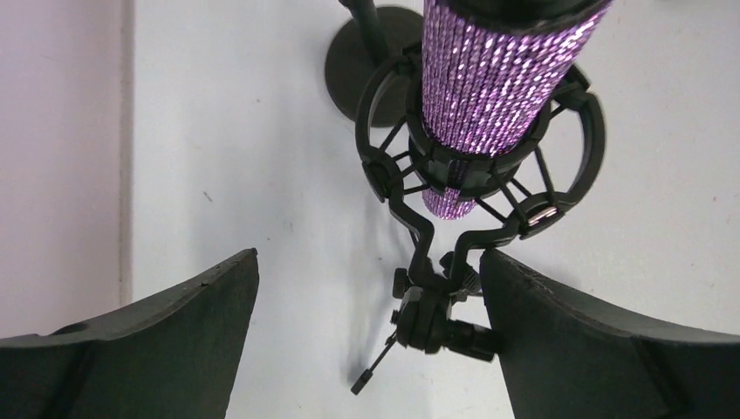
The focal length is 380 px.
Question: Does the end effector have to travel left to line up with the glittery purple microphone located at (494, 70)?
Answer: Nope

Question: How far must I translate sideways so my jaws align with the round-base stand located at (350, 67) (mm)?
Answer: Estimate: 18 mm to the left.

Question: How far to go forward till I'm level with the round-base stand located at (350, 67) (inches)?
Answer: Around 9.0 in forward.

